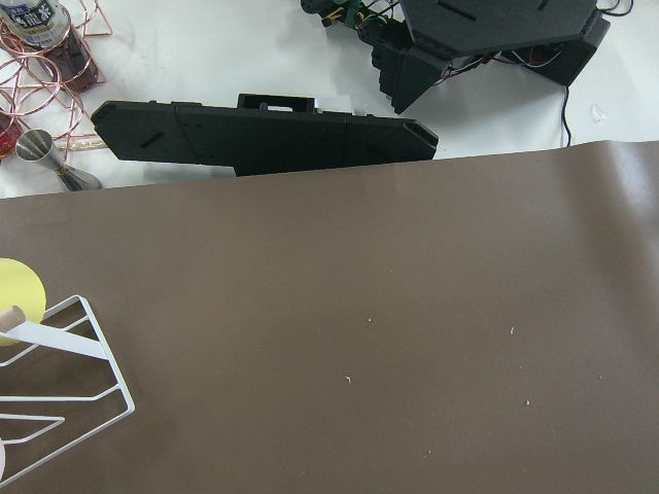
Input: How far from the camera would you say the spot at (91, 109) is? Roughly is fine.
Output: 0.68m
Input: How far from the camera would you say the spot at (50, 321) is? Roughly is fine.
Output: 0.48m
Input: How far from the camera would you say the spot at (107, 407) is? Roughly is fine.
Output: 0.46m
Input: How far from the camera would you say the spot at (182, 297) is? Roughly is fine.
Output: 0.50m
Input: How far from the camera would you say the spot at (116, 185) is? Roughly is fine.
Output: 0.65m
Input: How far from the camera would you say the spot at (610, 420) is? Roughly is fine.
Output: 0.47m
